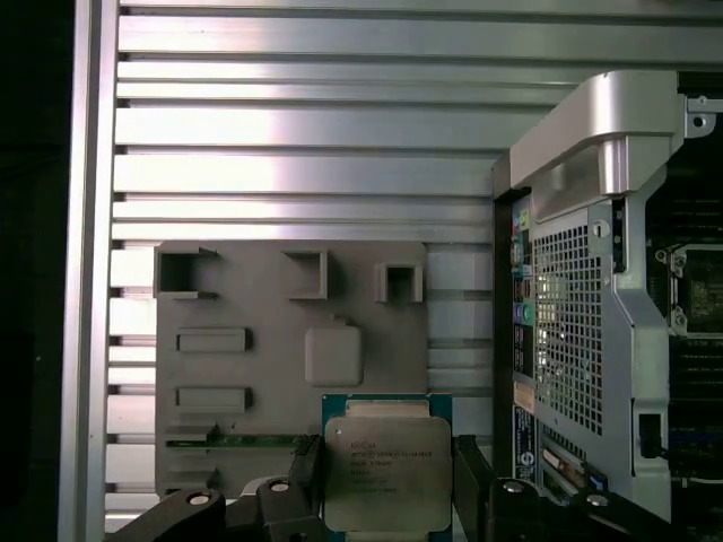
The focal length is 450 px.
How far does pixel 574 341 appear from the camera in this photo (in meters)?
0.255

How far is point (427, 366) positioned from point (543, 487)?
0.126 metres

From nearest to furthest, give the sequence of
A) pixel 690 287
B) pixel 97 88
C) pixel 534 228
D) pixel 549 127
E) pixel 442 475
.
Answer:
pixel 442 475
pixel 549 127
pixel 534 228
pixel 690 287
pixel 97 88

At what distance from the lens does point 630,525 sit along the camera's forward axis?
9.7 cm

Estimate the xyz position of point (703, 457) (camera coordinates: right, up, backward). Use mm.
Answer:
(237, -125, -306)

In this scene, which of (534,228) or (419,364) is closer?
(534,228)

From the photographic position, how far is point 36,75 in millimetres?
1199

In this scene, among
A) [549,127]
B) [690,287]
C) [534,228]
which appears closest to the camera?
[549,127]

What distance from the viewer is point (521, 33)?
37.7 cm

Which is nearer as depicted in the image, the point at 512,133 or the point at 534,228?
the point at 534,228

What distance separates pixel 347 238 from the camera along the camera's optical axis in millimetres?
372

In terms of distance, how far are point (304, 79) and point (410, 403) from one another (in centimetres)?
30.6

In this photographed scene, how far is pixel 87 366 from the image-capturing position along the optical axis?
1.203ft

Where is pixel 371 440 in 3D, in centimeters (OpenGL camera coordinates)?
(0.4, -5.5, -15.1)

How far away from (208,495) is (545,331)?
0.246 meters

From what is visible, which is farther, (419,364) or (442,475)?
(419,364)

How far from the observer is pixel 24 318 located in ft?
3.927

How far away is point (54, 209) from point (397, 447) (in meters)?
1.367

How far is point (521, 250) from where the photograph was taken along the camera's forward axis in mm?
336

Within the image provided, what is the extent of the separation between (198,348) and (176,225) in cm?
10.4

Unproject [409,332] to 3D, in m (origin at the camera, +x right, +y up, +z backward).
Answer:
(0.040, -0.045, -0.364)

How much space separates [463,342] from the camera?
1.218 ft

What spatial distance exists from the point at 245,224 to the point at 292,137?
0.082m
